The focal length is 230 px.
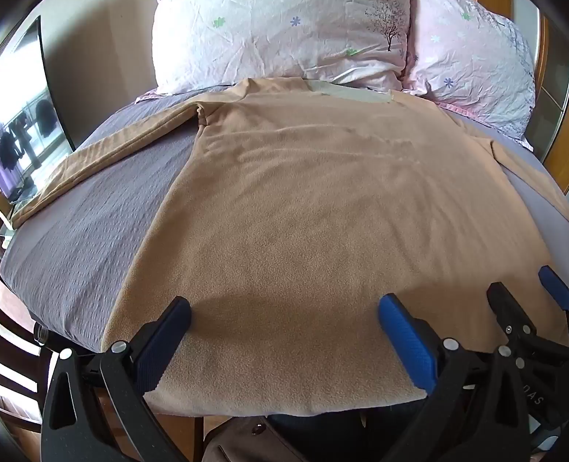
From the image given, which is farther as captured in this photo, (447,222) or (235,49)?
(235,49)

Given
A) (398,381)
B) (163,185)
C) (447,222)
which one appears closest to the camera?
(398,381)

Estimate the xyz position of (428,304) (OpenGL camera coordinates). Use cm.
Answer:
(8.4, -4.2, -10.8)

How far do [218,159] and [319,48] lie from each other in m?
0.306

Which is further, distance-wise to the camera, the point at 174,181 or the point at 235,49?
the point at 235,49

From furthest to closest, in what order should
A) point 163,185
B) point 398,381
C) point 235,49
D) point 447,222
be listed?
point 235,49, point 163,185, point 447,222, point 398,381

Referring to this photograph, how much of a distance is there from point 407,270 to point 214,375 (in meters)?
0.122

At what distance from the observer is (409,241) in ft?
0.446

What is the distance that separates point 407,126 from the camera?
25.2 cm

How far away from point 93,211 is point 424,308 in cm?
27.9

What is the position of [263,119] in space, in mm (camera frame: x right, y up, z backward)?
(-24, 128, -239)

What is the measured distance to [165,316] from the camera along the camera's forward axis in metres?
0.085

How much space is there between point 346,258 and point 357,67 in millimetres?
393

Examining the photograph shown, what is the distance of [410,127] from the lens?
0.253 meters

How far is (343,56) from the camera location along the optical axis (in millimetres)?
312

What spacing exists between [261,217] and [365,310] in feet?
0.285

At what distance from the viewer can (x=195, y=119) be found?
0.257 m

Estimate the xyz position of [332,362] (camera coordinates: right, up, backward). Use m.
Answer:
(0.022, -0.062, -0.093)

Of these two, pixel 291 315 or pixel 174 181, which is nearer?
pixel 291 315

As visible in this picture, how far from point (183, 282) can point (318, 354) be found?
3.28 inches

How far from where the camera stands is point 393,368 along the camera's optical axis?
0.088 meters

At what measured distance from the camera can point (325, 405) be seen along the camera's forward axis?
80mm

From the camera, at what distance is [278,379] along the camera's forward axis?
0.088m
